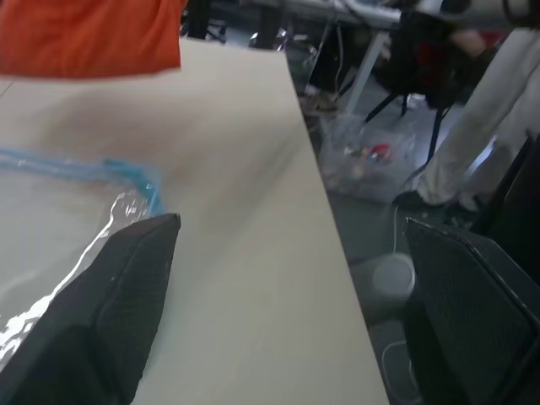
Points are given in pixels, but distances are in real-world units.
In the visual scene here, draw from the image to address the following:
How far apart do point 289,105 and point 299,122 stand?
0.049 m

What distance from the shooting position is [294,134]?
445 mm

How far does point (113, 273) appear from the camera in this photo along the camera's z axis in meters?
0.064

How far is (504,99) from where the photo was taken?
108.8 cm

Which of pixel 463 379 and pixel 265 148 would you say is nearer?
pixel 463 379

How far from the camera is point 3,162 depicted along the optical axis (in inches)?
12.69

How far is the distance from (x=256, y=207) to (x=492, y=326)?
279 mm

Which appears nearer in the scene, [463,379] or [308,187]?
[463,379]

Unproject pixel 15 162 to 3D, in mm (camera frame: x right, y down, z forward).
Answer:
(-255, -42, 325)

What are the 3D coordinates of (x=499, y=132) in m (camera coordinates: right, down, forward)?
(0.818, -0.259, 1.158)

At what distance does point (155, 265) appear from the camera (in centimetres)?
7.9

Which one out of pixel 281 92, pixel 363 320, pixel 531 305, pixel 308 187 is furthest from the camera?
pixel 281 92

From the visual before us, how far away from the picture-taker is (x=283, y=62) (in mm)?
621

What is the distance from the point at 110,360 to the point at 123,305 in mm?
10

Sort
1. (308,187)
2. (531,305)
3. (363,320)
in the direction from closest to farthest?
(531,305) < (363,320) < (308,187)

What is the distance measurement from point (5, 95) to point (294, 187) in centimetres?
37.6

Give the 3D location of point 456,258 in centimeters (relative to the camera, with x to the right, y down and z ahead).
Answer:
(4.4, 1.3, 7.7)

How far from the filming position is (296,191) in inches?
14.25

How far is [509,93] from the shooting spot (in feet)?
3.513

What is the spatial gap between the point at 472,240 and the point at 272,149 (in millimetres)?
346

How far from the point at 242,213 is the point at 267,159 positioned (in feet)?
0.310

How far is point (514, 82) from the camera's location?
3.433ft

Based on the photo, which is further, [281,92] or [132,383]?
[281,92]
